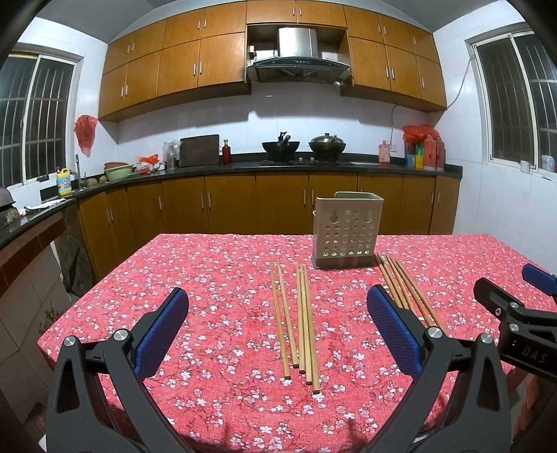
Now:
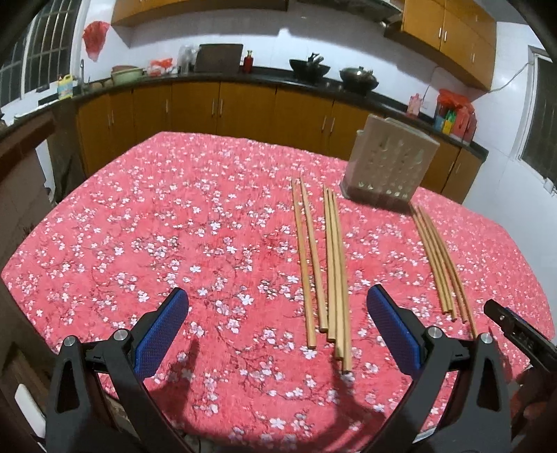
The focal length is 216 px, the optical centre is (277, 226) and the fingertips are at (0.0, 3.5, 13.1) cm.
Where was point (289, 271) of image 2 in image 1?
[269, 331]
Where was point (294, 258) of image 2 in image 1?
[272, 322]
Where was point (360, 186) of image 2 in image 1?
[325, 256]
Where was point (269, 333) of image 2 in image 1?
[256, 372]
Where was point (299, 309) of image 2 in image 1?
[277, 355]
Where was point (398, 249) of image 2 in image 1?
[362, 298]
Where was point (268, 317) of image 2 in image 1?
[255, 362]
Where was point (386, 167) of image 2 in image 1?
[342, 234]
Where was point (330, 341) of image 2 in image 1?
[302, 373]
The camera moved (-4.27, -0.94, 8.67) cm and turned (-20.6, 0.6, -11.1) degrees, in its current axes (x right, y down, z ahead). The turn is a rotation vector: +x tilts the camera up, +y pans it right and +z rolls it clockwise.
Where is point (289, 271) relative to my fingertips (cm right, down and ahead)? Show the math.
In image 1: (269, 331)
Lens distortion: too large to triangulate
Depth ≈ 20.7 cm
Right of the camera = (x - centre x) * depth / focal length = (289 - 277) * 20.7 / 216 = 1.1 cm
Down from the camera = (y - centre y) * depth / focal length = (271 - 226) * 20.7 / 216 = 4.3 cm
Offset = (right, down, depth) - fingertips = (1.1, 4.3, 20.7) - (0.0, 3.5, 13.1) = (1.1, 0.8, 7.6) cm
If I closed now, would that point be between the fingertips? no
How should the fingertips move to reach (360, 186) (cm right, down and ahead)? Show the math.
In image 1: (325, 256)
Lens distortion: too large to triangulate
Depth ≈ 32.4 cm
Right of the camera ≈ 13.2 cm
Down from the camera ≈ -6.4 cm
Offset = (right, down, depth) - fingertips = (13.2, -6.4, 32.4) - (0.0, 3.5, 13.1) = (13.2, -9.9, 19.3) cm
If I closed now, would that point be between the fingertips? no
